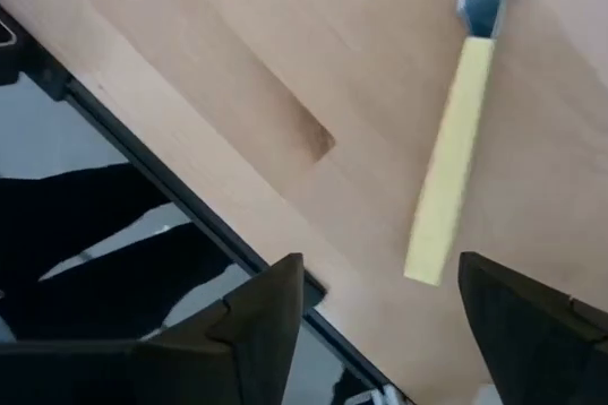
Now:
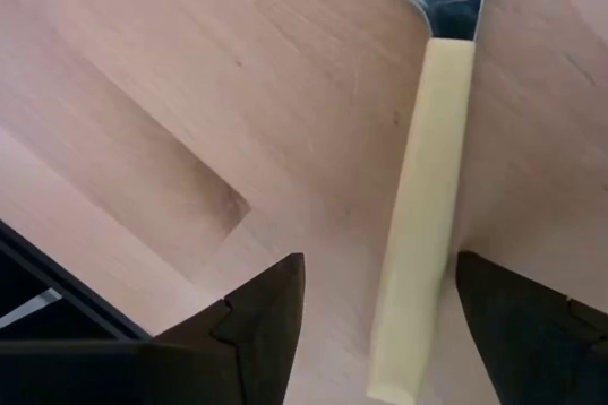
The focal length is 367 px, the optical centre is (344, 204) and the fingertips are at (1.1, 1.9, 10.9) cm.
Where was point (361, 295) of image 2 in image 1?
[403, 210]
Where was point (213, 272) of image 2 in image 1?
[301, 191]
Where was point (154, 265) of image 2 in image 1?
[261, 184]
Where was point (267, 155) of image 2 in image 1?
[353, 108]
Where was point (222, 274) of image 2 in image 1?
[308, 193]
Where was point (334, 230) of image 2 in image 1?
[390, 164]
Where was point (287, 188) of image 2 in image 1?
[363, 131]
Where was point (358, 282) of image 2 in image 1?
[401, 198]
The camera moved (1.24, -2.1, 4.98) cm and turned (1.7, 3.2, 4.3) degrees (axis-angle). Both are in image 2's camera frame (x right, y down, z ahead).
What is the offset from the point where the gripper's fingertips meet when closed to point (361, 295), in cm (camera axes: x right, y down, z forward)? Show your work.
Match in image 1: (403, 210)
Lens distortion: small
Without the rotation = (403, 210) rotated by (-1.7, -3.2, -4.3) degrees = (383, 217)
Disparity in y = 217 - 295 = -78 px
Pixels from centre = 217 - 204 = 13 px
Depth = (focal length * move down - pixels from centre * move ahead) / disparity = (367 * (-2.1) - 13 * 4.98) / (-78) = (-770.7 - 64.74) / (-78) = -835.44 / (-78) = 10.7 cm
Right of the camera = (x - centre x) * depth / focal length = (361 - 344) * 10.7 / 367 = 0.5 cm
Down from the camera = (y - centre y) * depth / focal length = (295 - 204) * 10.7 / 367 = 2.7 cm
Offset = (right, down, depth) - fingertips = (0.5, 2.7, 10.7) - (1.1, 1.9, 10.9) = (-0.6, 0.8, -0.2) cm
Would closing now pinch that exact spot? yes
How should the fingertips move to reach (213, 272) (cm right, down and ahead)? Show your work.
Match in image 1: (301, 191)
Lens distortion: small
Without the rotation = (301, 191) rotated by (-1.7, -3.2, -4.3) degrees = (280, 206)
Disparity in x = 280 - 213 = 67 px
Pixels from centre = 280 - 344 = -64 px
Depth = (focal length * move right - pixels from centre * move ahead) / disparity = (367 * 1.24 - (-64) * 4.98) / 67 = (455.08 - (-318.72)) / 67 = 773.8 / 67 = 11.5 cm
Right of the camera = (x - centre x) * depth / focal length = (213 - 344) * 11.5 / 367 = -4.1 cm
Down from the camera = (y - centre y) * depth / focal length = (272 - 204) * 11.5 / 367 = 2.1 cm
Offset = (right, down, depth) - fingertips = (-4.1, 2.1, 11.5) - (1.1, 1.9, 10.9) = (-5.2, 0.2, 0.6) cm
Would closing now pinch that exact spot? no
